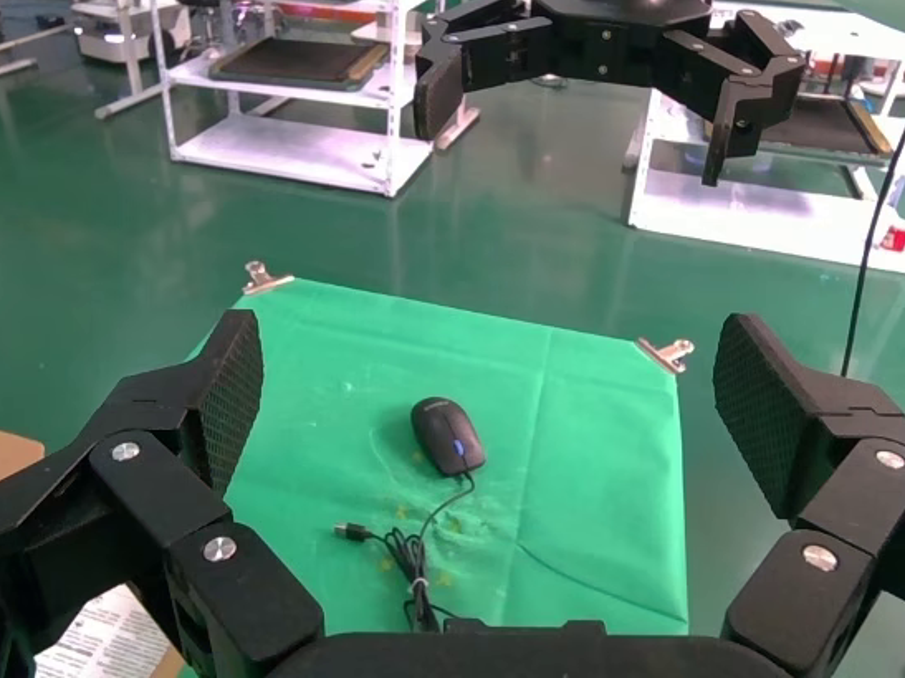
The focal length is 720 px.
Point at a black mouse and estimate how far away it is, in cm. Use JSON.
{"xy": [449, 434], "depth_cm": 71.8}
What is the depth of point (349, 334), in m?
0.894
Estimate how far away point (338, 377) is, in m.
0.829
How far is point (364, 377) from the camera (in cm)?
83.1
